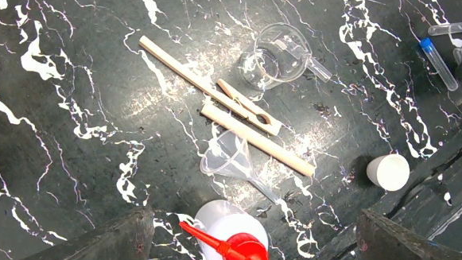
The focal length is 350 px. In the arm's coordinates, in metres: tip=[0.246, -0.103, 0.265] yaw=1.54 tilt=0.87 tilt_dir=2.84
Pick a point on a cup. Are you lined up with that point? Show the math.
Cup: pixel (390, 167)
Where the gripper would land if it went straight down: (188, 177)
Gap right in the image: about 0.237 m
Gap up in the image: about 0.011 m
Image right, in the arm's axes = (cos(yaw), sin(yaw)) = (cos(1.54), sin(1.54)) = (0.031, 1.000)
Image up, in the arm's axes = (-sin(yaw), cos(yaw)) = (-1.000, 0.031)
Move = gap right * image right + gap up * image up = 0.237 * (0.031, 1.000) + 0.011 * (-1.000, 0.031) = (-0.004, 0.237) m
Goal = tip + move = (0.246, -0.103) + (-0.004, 0.237) = (0.242, 0.134) m
Length of the move = sqrt((-0.004)^2 + 0.237^2) = 0.237 m
Lined up (within 0.02 m)? 0.237 >= 0.02, so no
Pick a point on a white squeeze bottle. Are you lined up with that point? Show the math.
White squeeze bottle: pixel (233, 241)
Where the gripper would land if it went straight down: (188, 177)
Gap right in the image: about 0.021 m
Gap up in the image: about -0.044 m
Image right, in the arm's axes = (cos(yaw), sin(yaw)) = (cos(1.54), sin(1.54)) = (0.031, 1.000)
Image up, in the arm's axes = (-sin(yaw), cos(yaw)) = (-1.000, 0.031)
Move = gap right * image right + gap up * image up = 0.021 * (0.031, 1.000) + (-0.044) * (-1.000, 0.031) = (0.045, 0.020) m
Goal = tip + move = (0.246, -0.103) + (0.045, 0.020) = (0.291, -0.083) m
Length of the move = sqrt(0.045^2 + 0.020^2) = 0.049 m
Lined up (within 0.02 m)? 0.049 >= 0.02, so no
